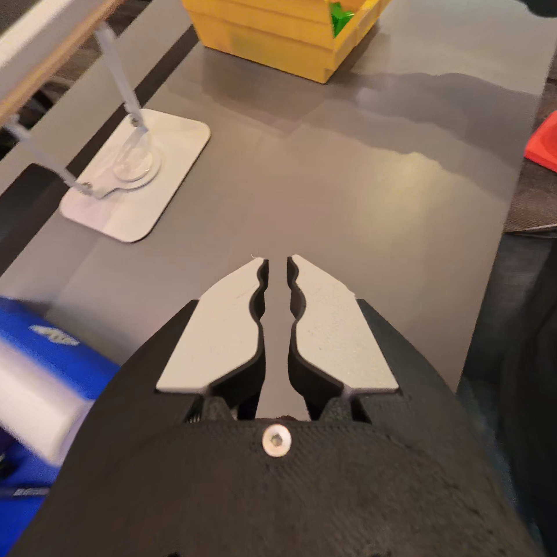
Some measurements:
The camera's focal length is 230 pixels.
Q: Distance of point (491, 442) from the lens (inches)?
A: 8.9 in.
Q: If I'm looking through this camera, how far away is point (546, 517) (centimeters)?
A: 18.2 cm.
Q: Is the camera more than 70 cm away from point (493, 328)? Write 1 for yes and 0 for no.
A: 0
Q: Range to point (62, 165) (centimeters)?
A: 38.9 cm.
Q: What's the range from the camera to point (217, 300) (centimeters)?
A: 9.3 cm.
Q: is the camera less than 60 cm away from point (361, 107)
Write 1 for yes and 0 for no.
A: 1
